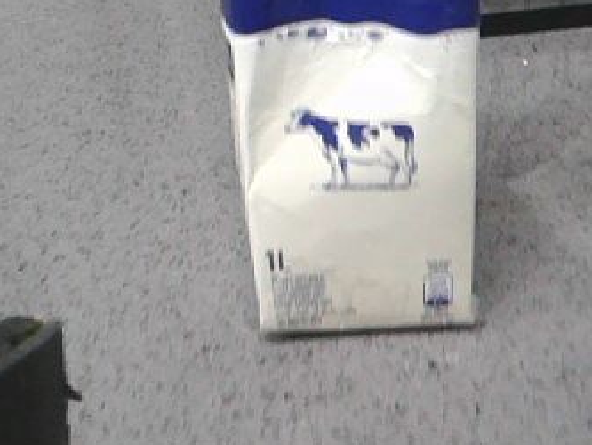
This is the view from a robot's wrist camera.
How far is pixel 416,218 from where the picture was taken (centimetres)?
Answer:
~27.0 centimetres
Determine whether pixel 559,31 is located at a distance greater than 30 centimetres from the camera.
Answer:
yes
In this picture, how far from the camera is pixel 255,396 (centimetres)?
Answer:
~28.8 centimetres
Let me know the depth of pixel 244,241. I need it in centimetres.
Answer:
~35.4 centimetres
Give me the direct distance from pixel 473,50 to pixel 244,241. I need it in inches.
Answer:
~5.7 inches
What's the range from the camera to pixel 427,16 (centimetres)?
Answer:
~23.4 centimetres
